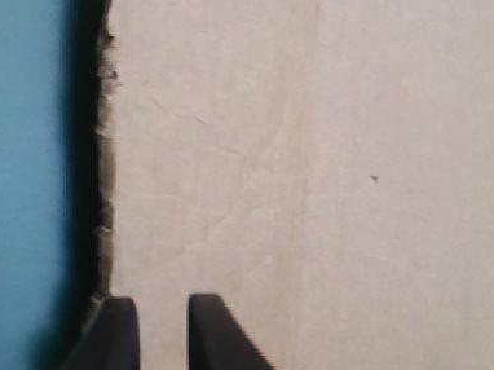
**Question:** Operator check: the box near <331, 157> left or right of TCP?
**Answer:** Right

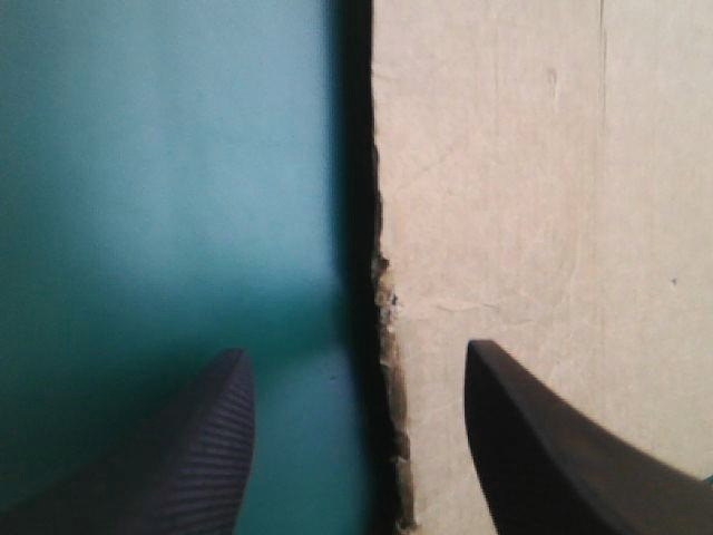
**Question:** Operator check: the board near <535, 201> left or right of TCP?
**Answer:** Right

